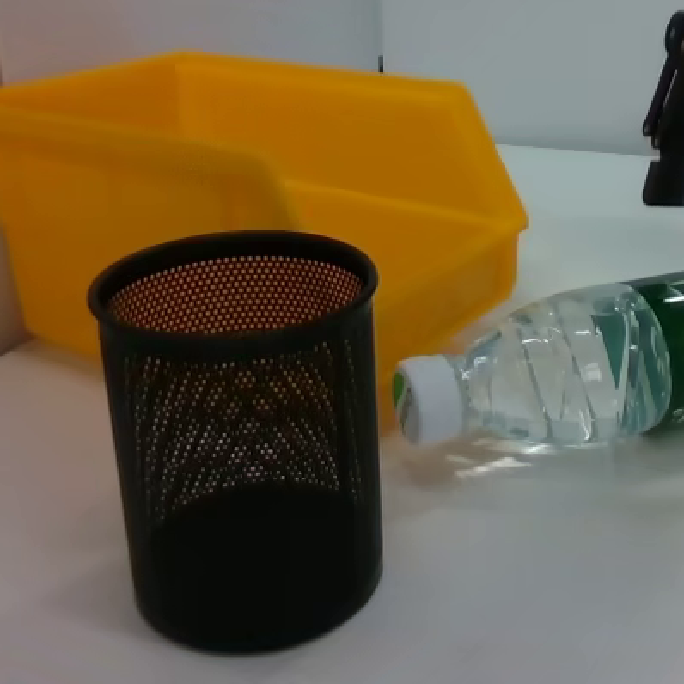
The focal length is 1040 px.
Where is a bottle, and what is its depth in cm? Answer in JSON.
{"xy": [597, 365], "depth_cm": 39.5}
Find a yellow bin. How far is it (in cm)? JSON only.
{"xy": [116, 160], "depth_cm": 42.4}
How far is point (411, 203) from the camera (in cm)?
50.5
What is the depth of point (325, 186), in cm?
53.0
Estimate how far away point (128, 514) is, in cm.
31.2
